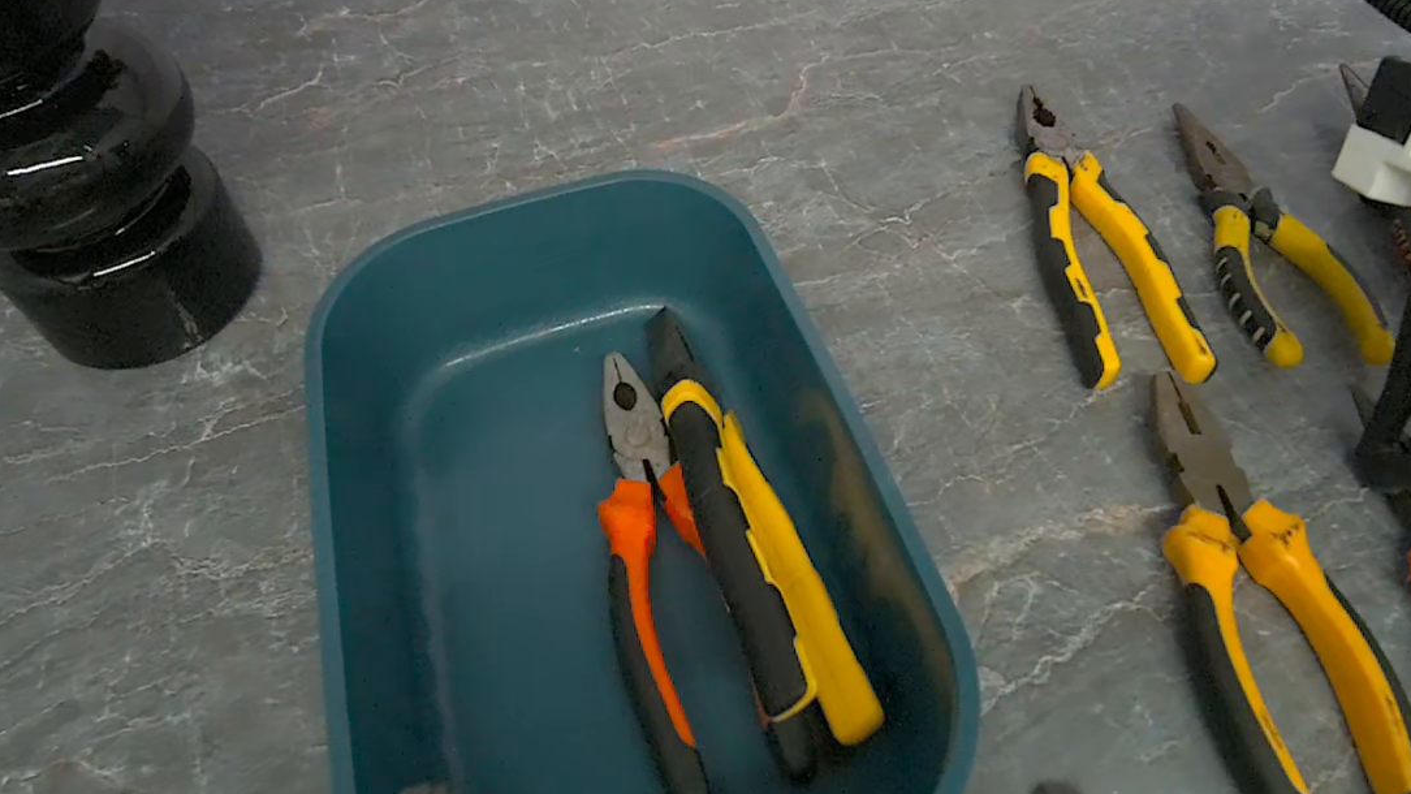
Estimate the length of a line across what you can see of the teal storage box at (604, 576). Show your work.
Real size ≈ 16.7 cm
Edge pixels: (328, 711), (876, 445)
Size in pixels = sqrt((876 - 328)^2 + (711 - 445)^2) = 609 px
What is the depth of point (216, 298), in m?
0.38
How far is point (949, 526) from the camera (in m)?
0.33
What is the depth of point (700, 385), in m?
0.33
